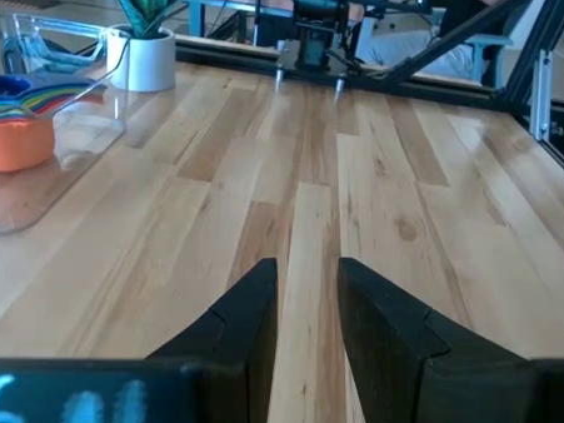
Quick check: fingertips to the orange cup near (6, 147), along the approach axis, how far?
0.263 m
